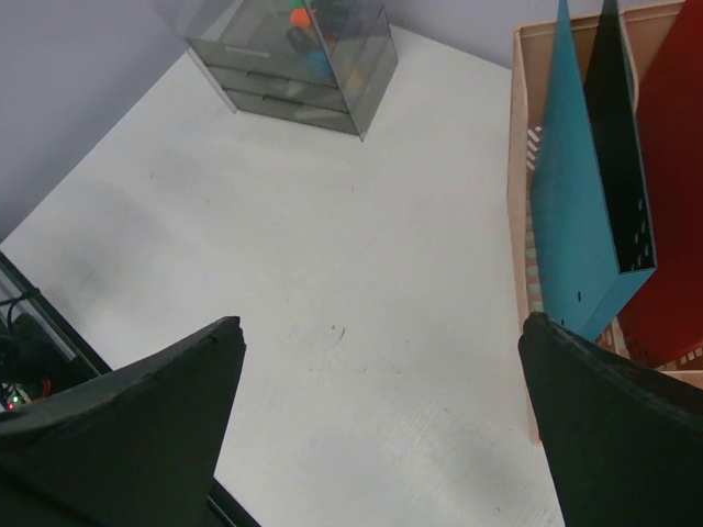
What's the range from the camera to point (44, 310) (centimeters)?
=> 77cm
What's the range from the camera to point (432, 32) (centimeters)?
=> 76cm
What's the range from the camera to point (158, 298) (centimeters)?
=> 72cm
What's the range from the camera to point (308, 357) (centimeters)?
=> 62cm
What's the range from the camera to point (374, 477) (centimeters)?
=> 54cm
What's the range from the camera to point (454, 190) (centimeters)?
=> 65cm
